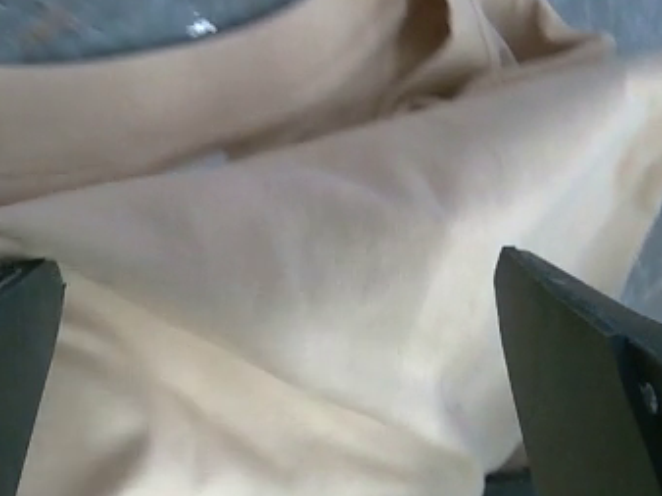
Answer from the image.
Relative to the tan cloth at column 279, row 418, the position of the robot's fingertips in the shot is higher.
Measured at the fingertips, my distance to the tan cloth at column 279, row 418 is 6.1 centimeters.
